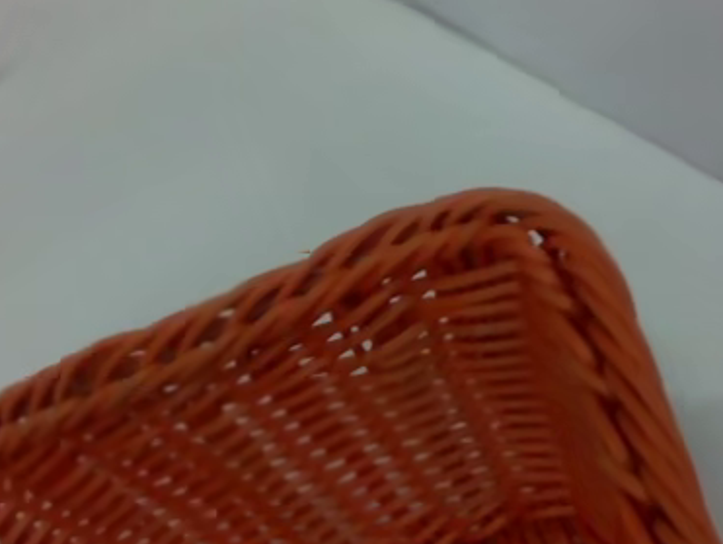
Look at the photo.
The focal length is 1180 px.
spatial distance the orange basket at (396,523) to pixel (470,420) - 1.6 in
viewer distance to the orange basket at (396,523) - 12.9 in
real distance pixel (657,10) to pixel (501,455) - 5.4 in
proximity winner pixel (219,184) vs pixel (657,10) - Pixel (657,10)
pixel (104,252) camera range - 18.2 in
